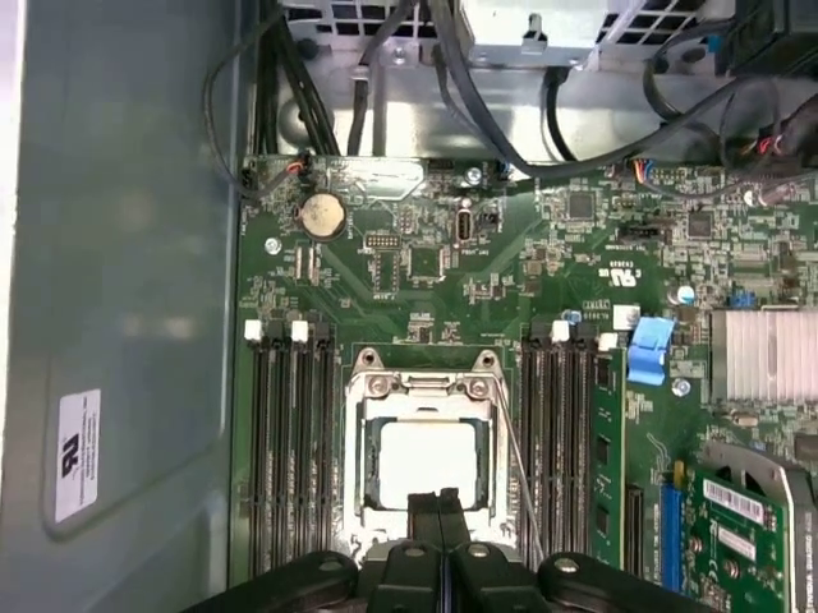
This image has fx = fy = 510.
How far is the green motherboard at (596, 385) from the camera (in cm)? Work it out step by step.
Real span ≈ 26.5 cm
Edge pixels: (235, 371), (809, 394)
Span in the image = √((809 − 235)² + (394 − 371)²) = 574 px
Distance = focal length × real span / span in the image = 510 × 26.5 / 574 = 23.5 cm
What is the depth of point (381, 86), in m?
0.258
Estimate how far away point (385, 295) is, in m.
0.239
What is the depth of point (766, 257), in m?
0.242
